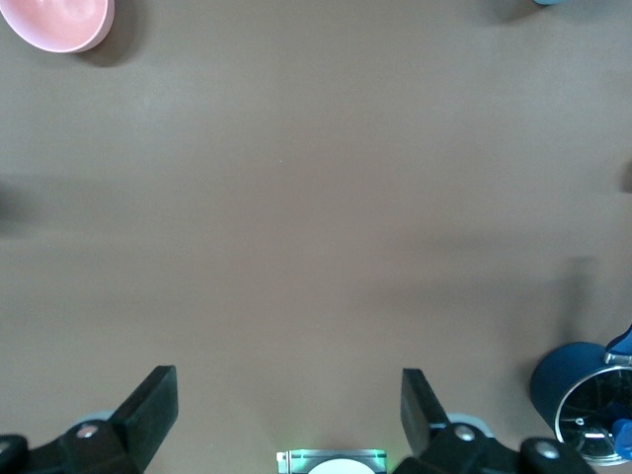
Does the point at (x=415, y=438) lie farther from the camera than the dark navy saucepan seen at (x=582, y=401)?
No
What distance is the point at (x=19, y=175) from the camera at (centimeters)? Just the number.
56.5
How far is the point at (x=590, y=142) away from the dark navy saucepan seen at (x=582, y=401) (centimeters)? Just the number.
38.8
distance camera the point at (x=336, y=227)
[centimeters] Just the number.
58.3
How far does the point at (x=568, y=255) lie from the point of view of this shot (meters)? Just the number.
0.593
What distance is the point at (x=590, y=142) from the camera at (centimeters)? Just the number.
55.2
